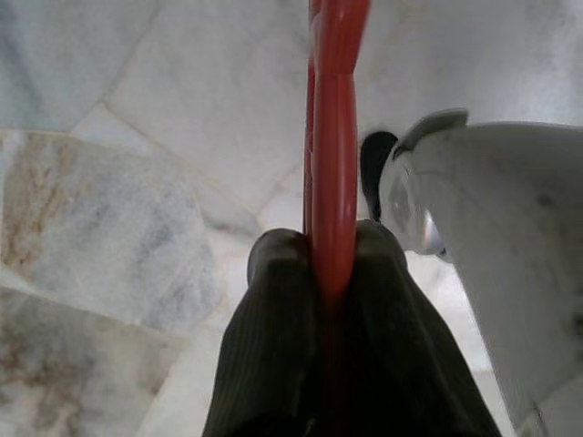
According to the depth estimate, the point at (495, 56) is 536 mm from the camera.
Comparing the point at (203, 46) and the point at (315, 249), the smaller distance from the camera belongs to the point at (315, 249).
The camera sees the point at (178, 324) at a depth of 682 mm.
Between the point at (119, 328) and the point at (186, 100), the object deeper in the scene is the point at (119, 328).
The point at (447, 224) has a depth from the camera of 193 mm.
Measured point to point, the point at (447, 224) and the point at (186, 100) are 515 mm apart.
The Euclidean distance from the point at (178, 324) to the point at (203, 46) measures 483 mm.
